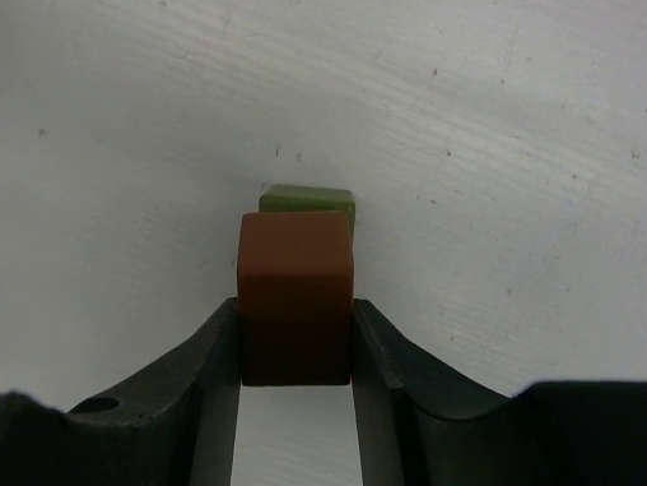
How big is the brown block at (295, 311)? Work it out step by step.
Physical size ≈ 4.6 cm
Edges: (295, 213), (295, 384)
Size in the image = 384 - 213 = 171 px
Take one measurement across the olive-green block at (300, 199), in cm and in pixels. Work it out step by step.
Physical size ≈ 2.9 cm
Edges: (267, 191), (354, 214)
Size in the image = √((354 - 267)² + (214 - 191)²) = 90 px
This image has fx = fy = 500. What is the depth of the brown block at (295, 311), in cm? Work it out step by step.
Distance from the camera = focal length × physical size / size in the image = 500 × 4.6 / 171 = 13.5 cm
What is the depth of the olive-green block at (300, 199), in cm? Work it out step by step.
Distance from the camera = focal length × physical size / size in the image = 500 × 2.9 / 90 = 16.1 cm
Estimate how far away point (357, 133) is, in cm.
17.5
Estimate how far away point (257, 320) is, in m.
0.127
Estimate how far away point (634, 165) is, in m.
0.170
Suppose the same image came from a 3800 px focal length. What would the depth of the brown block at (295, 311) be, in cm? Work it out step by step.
Distance from the camera = focal length × physical size / size in the image = 3800 × 4.6 / 171 = 102.2 cm
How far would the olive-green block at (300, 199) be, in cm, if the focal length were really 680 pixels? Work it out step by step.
Distance from the camera = focal length × physical size / size in the image = 680 × 2.9 / 90 = 21.9 cm
